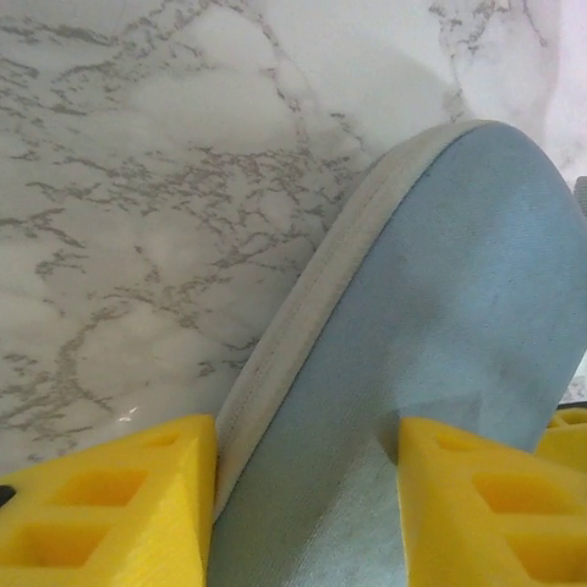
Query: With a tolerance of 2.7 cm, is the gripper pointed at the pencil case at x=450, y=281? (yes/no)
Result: no
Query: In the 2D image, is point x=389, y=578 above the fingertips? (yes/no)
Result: No.
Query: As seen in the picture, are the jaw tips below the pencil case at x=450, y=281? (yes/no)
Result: Yes.
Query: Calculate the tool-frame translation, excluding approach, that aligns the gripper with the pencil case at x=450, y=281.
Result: You'd move 2.9 cm right and 2.7 cm up.
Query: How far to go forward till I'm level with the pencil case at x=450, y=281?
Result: Still 1.6 cm.
